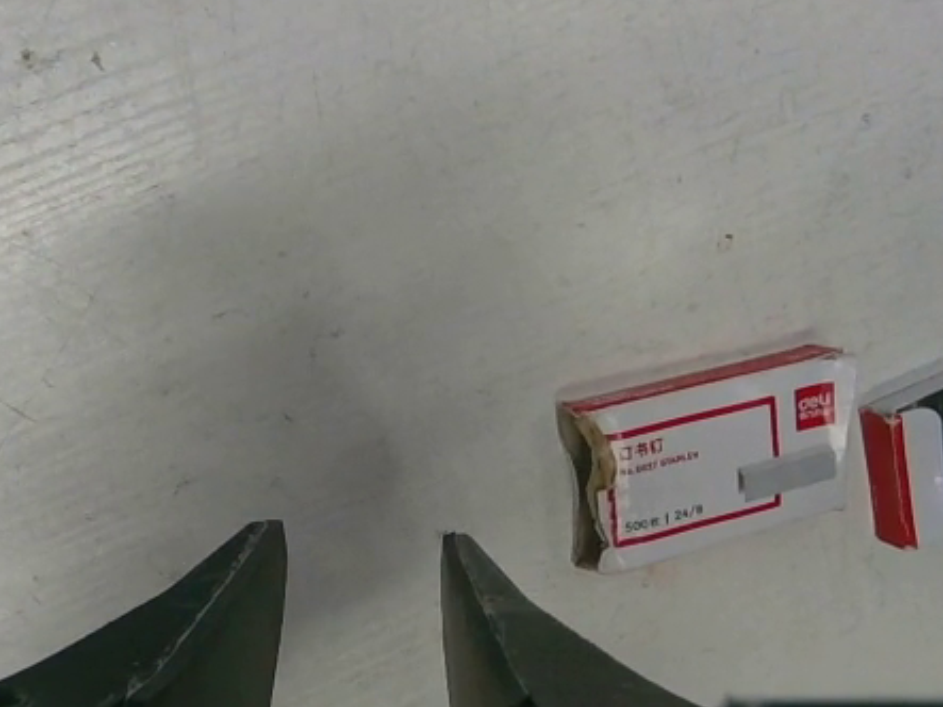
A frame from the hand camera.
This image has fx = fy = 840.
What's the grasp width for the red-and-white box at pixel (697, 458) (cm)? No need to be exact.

The red-and-white box at pixel (697, 458): about 4 cm.

